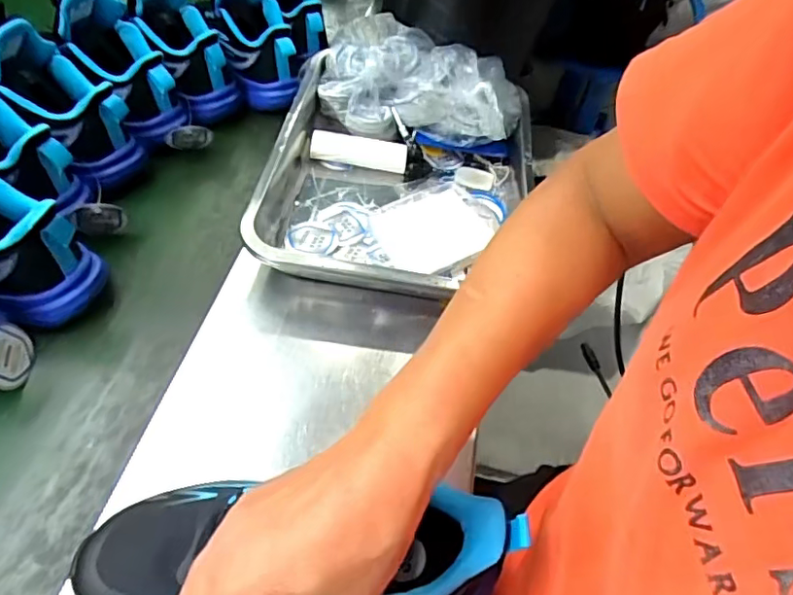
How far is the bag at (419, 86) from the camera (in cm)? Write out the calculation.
Opposite edges: (325, 55), (512, 132)
Real size ~ 23.1 cm
Size in the image = sqrt((512 - 325)**2 + (132 - 55)**2) = 202 px
Focal length ~ 560 px
Distance = focal length * real size / size in the image = 560 * 23.1 / 202 = 64.0 cm
